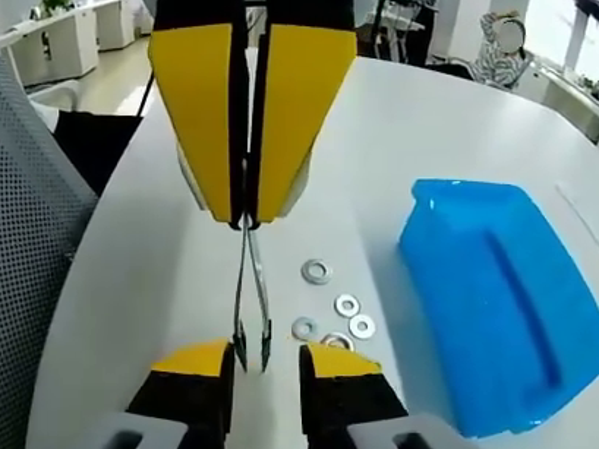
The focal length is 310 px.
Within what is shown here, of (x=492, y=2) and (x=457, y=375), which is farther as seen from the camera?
(x=492, y=2)

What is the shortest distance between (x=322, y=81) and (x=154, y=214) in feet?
0.63

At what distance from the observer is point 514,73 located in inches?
61.61

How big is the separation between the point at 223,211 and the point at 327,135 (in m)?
0.28

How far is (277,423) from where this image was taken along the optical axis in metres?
0.13

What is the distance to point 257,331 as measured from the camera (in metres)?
0.17

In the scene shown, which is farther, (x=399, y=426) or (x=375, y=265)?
(x=375, y=265)

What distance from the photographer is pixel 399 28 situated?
5.836 feet

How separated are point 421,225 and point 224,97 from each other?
165 mm

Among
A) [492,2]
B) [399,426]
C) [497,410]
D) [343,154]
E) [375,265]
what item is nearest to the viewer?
[399,426]

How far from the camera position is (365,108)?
400 mm

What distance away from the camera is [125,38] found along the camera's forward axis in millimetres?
2957

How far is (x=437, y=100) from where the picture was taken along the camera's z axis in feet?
1.60

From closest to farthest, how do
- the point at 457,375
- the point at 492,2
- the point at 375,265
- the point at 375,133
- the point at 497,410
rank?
the point at 497,410
the point at 457,375
the point at 375,265
the point at 375,133
the point at 492,2

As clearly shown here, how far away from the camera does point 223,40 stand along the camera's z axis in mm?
58

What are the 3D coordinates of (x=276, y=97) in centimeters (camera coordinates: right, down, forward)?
(-0.5, -2.7, 6.2)

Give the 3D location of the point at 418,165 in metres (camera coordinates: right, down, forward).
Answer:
(0.128, -0.061, 0.311)

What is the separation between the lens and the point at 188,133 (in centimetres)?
6.1

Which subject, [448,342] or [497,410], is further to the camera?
[448,342]

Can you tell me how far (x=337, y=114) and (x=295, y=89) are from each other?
334mm

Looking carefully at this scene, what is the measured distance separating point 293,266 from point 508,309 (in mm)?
168

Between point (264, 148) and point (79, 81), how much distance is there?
338.1 cm

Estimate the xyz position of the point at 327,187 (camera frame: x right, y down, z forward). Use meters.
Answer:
(0.024, -0.031, 0.263)
